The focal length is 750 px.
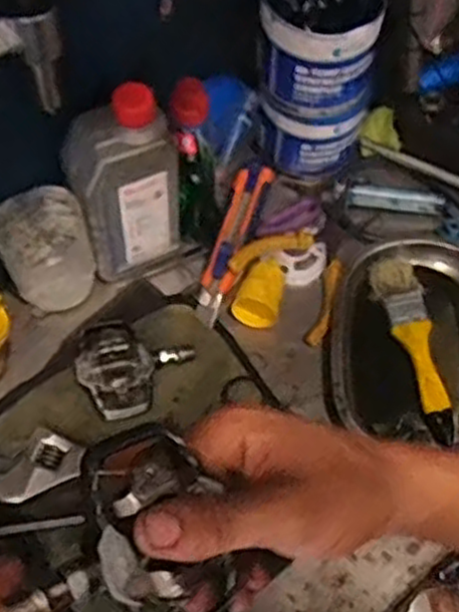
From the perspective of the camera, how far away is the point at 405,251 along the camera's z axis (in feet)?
2.232

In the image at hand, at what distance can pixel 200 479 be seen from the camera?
0.996 feet

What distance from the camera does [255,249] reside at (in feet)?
2.224

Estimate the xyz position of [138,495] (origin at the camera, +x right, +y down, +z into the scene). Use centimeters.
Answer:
(-3.6, 7.4, 29.3)

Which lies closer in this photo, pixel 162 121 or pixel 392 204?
pixel 162 121

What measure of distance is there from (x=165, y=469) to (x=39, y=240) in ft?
1.303

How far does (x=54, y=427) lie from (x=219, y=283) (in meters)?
0.190

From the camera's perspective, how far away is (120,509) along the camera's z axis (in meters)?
0.289

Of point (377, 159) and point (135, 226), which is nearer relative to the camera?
point (135, 226)

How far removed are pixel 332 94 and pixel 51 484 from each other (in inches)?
15.42

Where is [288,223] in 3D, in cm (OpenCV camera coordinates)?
(5.7, -7.9, 72.7)

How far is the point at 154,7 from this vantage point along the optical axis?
56.1 centimetres

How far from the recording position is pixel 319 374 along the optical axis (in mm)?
648

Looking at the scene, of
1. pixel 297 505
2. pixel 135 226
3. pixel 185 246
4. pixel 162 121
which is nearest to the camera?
pixel 297 505

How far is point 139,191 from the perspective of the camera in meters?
0.600

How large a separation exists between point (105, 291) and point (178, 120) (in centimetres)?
17.0

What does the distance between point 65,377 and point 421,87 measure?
0.420 m

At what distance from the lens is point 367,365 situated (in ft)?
2.117

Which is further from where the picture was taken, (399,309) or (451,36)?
(451,36)

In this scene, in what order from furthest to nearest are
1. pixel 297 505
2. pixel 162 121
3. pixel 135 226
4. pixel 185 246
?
1. pixel 185 246
2. pixel 135 226
3. pixel 162 121
4. pixel 297 505

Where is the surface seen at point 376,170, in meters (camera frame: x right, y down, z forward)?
(0.145, -0.134, 0.748)

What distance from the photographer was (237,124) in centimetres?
69.6

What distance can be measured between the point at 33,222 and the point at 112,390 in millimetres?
157
